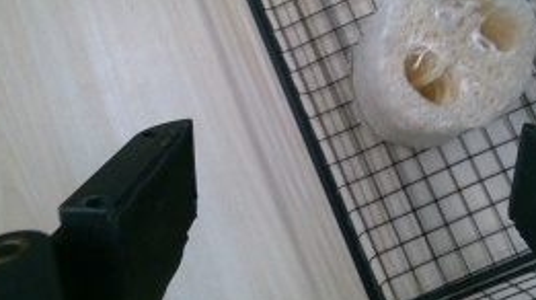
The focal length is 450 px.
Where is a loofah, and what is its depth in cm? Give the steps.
Location: (444, 56)
Opposite edges: (382, 5), (503, 110)
Apparent span = √((503 - 382)² + (110 - 5)²) = 160 px
True span ≈ 5.8 cm
Distance = focal length · true span / apparent span = 450 · 5.8 / 160 = 16.3 cm
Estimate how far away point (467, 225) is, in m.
0.23
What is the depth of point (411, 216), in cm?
22.9
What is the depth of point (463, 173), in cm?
22.9
